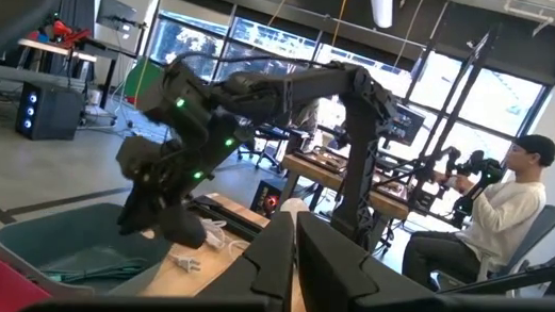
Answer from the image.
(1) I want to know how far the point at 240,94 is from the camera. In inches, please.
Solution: 17.7 inches
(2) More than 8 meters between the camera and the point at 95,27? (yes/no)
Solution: no
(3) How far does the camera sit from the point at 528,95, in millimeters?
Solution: 3963 millimeters
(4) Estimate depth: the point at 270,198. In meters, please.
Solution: 2.730 meters
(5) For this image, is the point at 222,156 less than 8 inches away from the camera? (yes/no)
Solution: no
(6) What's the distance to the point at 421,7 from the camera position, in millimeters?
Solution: 4308 millimeters
